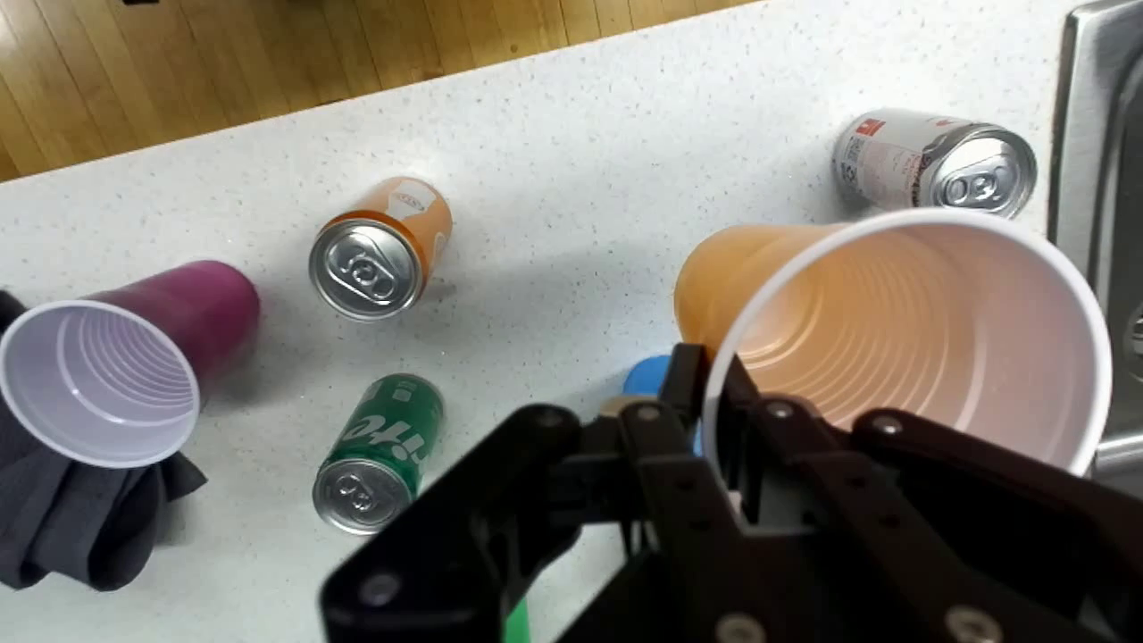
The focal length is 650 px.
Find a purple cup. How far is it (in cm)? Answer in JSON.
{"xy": [112, 355], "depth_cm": 36.3}
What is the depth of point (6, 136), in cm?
135.2
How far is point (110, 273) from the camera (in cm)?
43.4
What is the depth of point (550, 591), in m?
0.113
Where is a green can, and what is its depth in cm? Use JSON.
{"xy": [367, 485], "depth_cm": 36.5}
